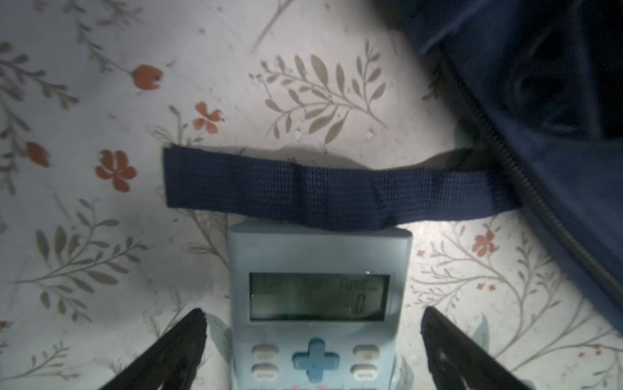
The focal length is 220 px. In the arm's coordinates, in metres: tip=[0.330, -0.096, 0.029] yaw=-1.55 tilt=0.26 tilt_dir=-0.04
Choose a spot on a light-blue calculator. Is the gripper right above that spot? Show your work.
Light-blue calculator: at (319, 283)
Where the gripper would land: (309, 311)
Error right in the image ≈ 0.004 m
Error up in the image ≈ 0.014 m
Image right, in the arm's axes = (cos(yaw), sin(yaw)) = (cos(-1.55), sin(-1.55)) = (0.021, -1.000)
Image up, in the arm's axes = (-sin(yaw), cos(yaw)) = (1.000, 0.021)
Move = error right * image right + error up * image up = 0.004 * (0.021, -1.000) + 0.014 * (1.000, 0.021) = (0.014, -0.004) m
Target = tip + move = (0.330, -0.096) + (0.014, -0.004) = (0.344, -0.100) m
Distance to move = sqrt(0.014^2 + (-0.004)^2) = 0.015 m
Lined up (within 0.02 m)? 0.015 < 0.02, so yes
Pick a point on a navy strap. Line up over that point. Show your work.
Navy strap: at (325, 198)
Where the gripper would land: (309, 311)
Error right in the image ≈ 0.006 m
Error up in the image ≈ 0.050 m
Image right, in the arm's axes = (cos(yaw), sin(yaw)) = (cos(-1.55), sin(-1.55)) = (0.021, -1.000)
Image up, in the arm's axes = (-sin(yaw), cos(yaw)) = (1.000, 0.021)
Move = error right * image right + error up * image up = 0.006 * (0.021, -1.000) + 0.050 * (1.000, 0.021) = (0.050, -0.005) m
Target = tip + move = (0.330, -0.096) + (0.050, -0.005) = (0.380, -0.101) m
Distance to move = sqrt(0.050^2 + (-0.005)^2) = 0.050 m
Lined up before the move (within 0.02 m)? 0.050 >= 0.02, so no
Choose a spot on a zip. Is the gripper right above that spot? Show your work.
Zip: at (524, 184)
Where the gripper would land: (309, 311)
Error right in the image ≈ 0.069 m
Error up in the image ≈ 0.058 m
Image right, in the arm's axes = (cos(yaw), sin(yaw)) = (cos(-1.55), sin(-1.55)) = (0.021, -1.000)
Image up, in the arm's axes = (-sin(yaw), cos(yaw)) = (1.000, 0.021)
Move = error right * image right + error up * image up = 0.069 * (0.021, -1.000) + 0.058 * (1.000, 0.021) = (0.059, -0.068) m
Target = tip + move = (0.330, -0.096) + (0.059, -0.068) = (0.389, -0.164) m
Distance to move = sqrt(0.059^2 + (-0.068)^2) = 0.090 m
Lined up (within 0.02 m)? 0.090 >= 0.02, so no
